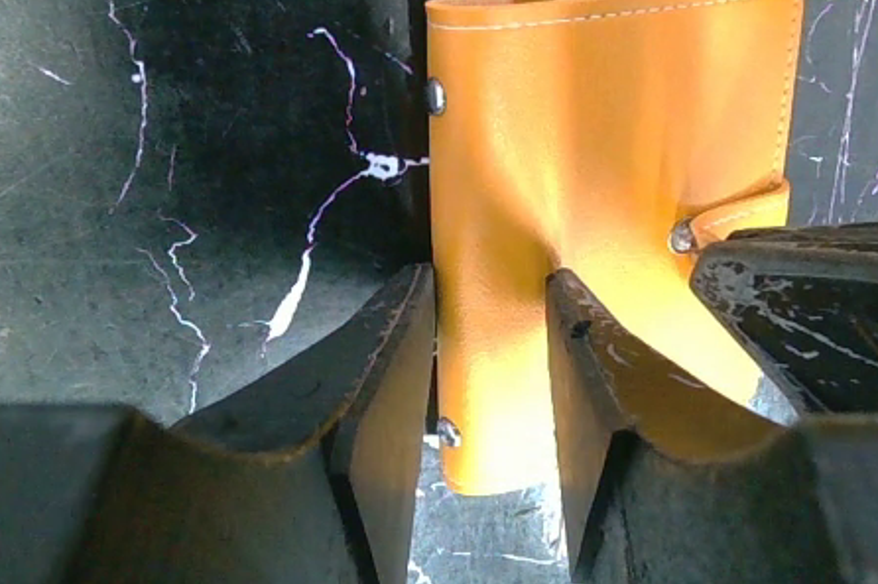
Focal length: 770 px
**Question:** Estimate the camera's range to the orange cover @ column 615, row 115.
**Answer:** 14cm

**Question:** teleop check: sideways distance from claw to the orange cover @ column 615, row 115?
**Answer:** right by 2cm

